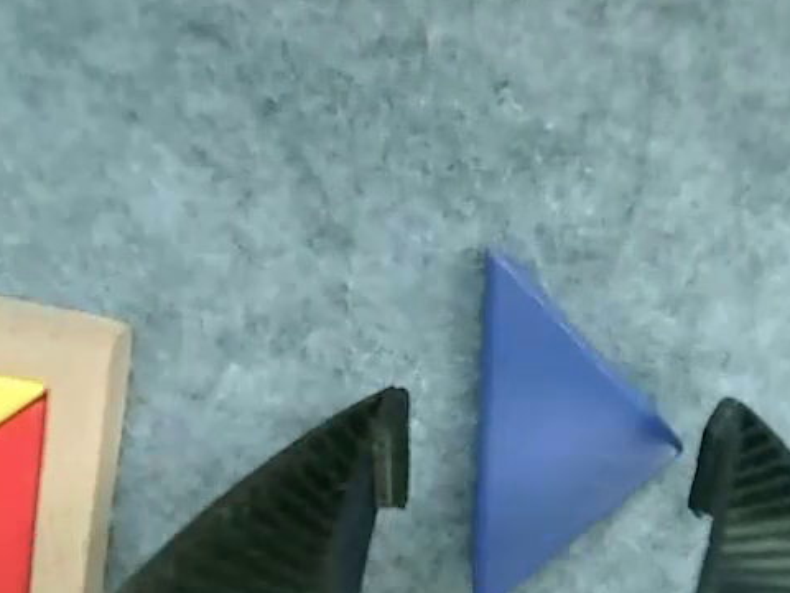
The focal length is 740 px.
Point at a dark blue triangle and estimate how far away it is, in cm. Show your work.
Location: (545, 442)
Edge pixels: (478, 431), (677, 437)
Size in the image = √((677 - 478)² + (437 - 431)²) = 199 px
Actual size ≈ 3.4 cm
Depth = focal length × actual size / size in the image = 740 × 3.4 / 199 = 12.6 cm
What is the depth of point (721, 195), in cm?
12.8
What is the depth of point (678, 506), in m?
0.139
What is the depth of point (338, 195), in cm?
12.7
